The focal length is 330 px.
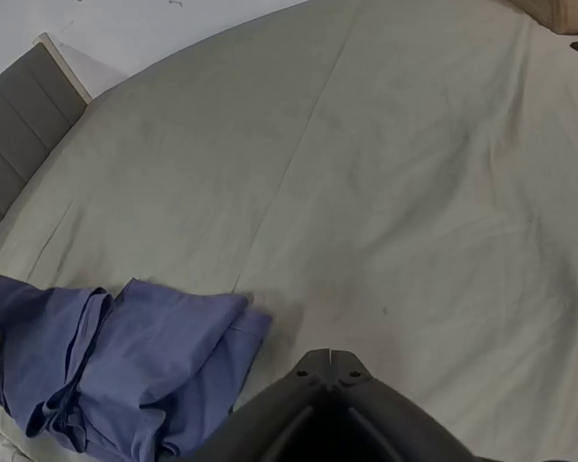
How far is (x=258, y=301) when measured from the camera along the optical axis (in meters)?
0.28

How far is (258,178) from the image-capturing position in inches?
14.91

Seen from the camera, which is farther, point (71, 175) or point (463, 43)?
point (71, 175)

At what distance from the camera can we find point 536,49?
34.4cm

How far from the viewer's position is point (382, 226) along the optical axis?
0.900 feet

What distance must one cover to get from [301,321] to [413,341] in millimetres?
86

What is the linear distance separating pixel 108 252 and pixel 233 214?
0.20 meters

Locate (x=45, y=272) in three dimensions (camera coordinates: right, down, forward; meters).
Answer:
(-0.407, 0.073, 0.463)

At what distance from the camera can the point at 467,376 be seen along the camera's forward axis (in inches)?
7.09

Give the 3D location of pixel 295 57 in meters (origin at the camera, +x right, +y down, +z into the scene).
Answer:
(0.007, -0.325, 0.570)

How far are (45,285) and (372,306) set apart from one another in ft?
1.62

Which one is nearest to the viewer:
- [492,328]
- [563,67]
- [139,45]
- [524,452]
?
[524,452]

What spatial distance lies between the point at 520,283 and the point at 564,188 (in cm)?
10.7

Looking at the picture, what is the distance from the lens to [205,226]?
36.4cm

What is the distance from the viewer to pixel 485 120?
0.30 metres

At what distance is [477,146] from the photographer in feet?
0.93

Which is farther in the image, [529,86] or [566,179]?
[529,86]

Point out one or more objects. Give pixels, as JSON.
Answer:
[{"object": "shirt", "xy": [130, 350]}]
